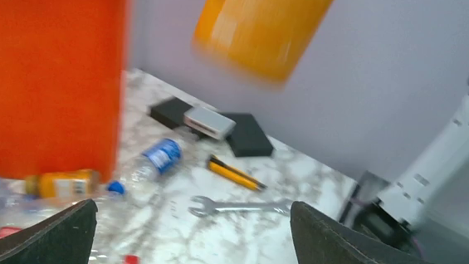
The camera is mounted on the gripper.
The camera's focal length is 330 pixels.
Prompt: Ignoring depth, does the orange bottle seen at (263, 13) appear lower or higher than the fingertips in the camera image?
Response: higher

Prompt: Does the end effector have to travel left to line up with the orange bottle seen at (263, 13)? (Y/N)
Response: N

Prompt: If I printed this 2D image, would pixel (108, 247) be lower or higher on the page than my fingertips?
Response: lower

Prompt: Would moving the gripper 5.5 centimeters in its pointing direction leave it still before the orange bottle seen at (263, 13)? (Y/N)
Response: Y

